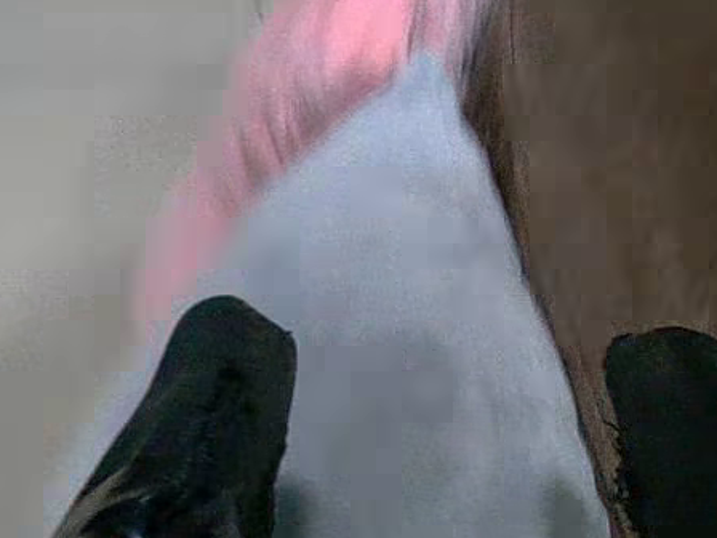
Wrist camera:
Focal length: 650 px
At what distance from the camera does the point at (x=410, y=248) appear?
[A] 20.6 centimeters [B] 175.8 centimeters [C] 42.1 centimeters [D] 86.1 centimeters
A
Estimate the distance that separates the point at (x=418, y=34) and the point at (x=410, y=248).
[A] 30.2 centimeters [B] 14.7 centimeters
B
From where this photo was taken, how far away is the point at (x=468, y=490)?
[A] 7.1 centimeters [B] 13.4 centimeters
B
